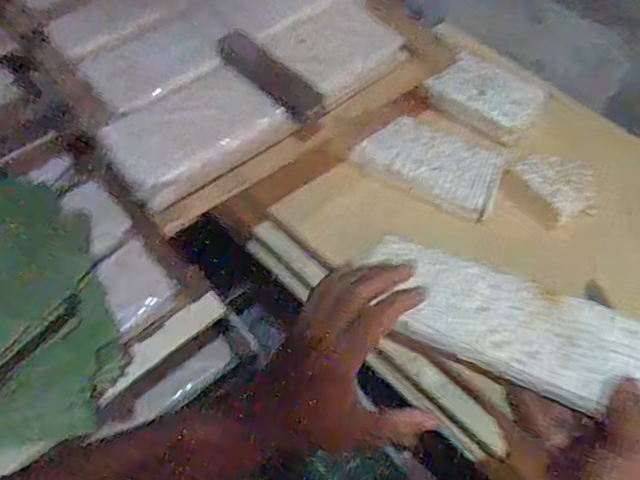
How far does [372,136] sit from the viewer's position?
1.998ft

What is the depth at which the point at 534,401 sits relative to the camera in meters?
0.408

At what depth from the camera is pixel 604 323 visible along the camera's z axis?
16.41 inches

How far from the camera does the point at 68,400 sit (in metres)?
0.492

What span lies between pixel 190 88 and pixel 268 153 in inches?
4.14

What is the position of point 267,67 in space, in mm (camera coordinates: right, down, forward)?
(-50, -164, 484)

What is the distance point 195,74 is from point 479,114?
13.34 inches

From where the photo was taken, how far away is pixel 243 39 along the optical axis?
482 millimetres

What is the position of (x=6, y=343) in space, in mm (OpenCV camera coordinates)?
(-266, 88, 432)

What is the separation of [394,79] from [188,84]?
0.223 metres

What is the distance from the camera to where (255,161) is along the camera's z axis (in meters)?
0.483

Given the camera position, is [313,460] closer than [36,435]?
Yes

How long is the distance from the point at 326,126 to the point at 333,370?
240 millimetres

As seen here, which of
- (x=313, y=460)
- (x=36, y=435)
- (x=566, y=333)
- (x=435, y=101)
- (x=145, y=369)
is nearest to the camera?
(x=313, y=460)

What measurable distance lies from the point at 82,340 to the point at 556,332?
43.6 centimetres

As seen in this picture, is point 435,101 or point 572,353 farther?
point 435,101

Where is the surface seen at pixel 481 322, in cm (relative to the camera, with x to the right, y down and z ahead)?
(14.1, 7.2, 44.8)

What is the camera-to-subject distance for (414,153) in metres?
0.600

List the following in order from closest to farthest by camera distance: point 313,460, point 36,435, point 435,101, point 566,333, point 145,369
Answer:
point 313,460
point 566,333
point 36,435
point 145,369
point 435,101

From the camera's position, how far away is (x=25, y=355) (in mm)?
451

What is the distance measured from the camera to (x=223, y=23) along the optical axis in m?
0.530

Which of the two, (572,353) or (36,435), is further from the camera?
(36,435)

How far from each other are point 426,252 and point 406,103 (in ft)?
0.730
